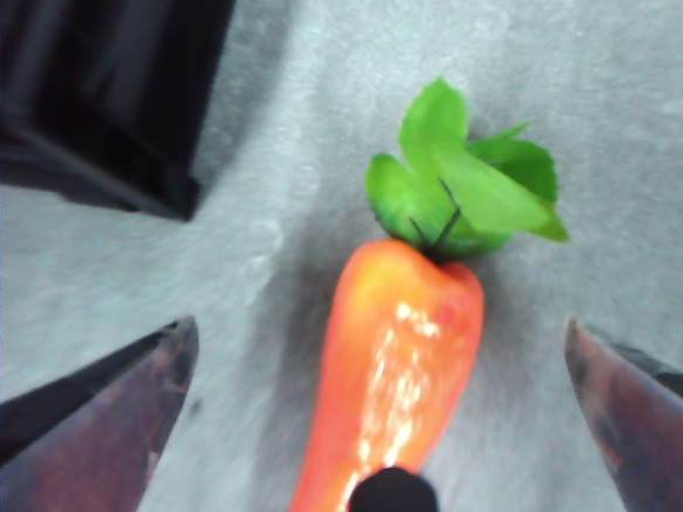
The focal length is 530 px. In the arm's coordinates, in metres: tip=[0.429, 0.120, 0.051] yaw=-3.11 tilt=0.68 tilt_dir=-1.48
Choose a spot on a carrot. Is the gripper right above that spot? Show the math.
Carrot: pixel (399, 372)
Spot straight below the gripper: (383, 330)
Gap right in the image: about 0.004 m
Gap up in the image: about -0.010 m
Image right, in the arm's axes = (cos(yaw), sin(yaw)) = (cos(-3.11), sin(-3.11)) = (-1.000, -0.032)
Image up, in the arm's axes = (-sin(yaw), cos(yaw)) = (0.032, -1.000)
Move = gap right * image right + gap up * image up = 0.004 * (-1.000, -0.032) + (-0.010) * (0.032, -1.000) = (-0.004, 0.010) m
Goal = tip + move = (0.429, 0.120) + (-0.004, 0.010) = (0.425, 0.130) m
Distance to move = sqrt((-0.004)^2 + 0.010^2) = 0.011 m
Lined up (within 0.02 m)? 0.011 < 0.02, so yes
